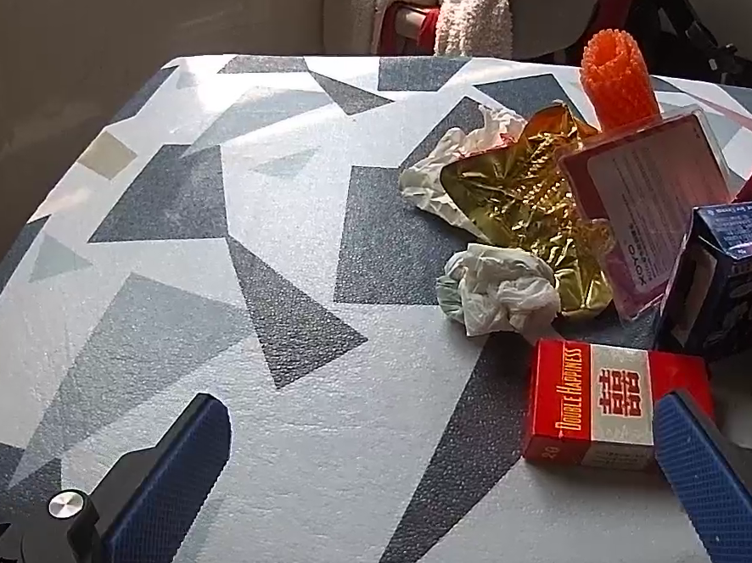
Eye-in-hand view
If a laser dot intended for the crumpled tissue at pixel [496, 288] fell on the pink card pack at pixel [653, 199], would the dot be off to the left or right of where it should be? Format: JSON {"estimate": "right"}
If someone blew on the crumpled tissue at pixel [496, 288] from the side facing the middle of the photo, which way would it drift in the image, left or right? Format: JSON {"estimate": "right"}
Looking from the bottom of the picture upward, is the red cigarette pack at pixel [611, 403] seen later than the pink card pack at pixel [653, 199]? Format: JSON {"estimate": "no"}
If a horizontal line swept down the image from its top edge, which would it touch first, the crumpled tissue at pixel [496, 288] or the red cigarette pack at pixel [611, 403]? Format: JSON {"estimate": "the crumpled tissue"}
